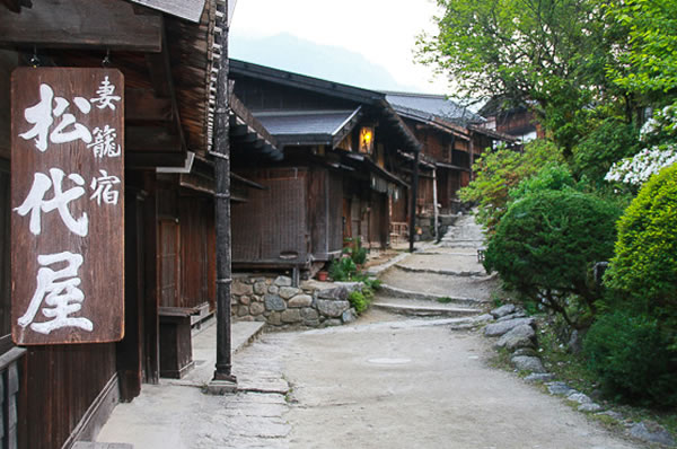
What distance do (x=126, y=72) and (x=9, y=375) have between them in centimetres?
224

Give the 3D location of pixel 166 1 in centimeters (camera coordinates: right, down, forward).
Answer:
(-85, -111, 276)

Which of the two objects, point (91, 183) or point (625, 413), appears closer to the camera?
point (91, 183)

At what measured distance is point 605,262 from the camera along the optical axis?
751cm

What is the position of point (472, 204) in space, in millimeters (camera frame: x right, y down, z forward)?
(8056, -1190, 33531)

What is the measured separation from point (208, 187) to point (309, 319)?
529cm

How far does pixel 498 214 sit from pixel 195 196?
8204mm

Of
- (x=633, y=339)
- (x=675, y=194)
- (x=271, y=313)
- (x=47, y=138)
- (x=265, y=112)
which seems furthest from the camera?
(x=265, y=112)

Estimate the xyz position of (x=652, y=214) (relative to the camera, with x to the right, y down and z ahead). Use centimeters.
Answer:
(298, -9, 528)

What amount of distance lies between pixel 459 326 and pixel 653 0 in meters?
7.20

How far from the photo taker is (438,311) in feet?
46.4

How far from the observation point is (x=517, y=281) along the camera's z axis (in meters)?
8.33

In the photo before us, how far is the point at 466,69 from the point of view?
16.7m

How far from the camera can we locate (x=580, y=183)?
1201 centimetres

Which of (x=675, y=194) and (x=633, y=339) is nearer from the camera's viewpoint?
(x=675, y=194)

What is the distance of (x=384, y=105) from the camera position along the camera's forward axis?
619 inches

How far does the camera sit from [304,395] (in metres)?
7.41

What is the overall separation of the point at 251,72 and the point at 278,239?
5.62 meters

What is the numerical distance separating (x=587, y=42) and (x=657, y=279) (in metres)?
11.6

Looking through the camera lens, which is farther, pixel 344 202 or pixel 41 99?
pixel 344 202

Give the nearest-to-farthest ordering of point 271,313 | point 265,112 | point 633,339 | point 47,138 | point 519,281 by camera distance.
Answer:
point 47,138 < point 633,339 < point 519,281 < point 271,313 < point 265,112

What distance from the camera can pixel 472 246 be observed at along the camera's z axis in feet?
82.5

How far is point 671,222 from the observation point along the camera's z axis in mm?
5082
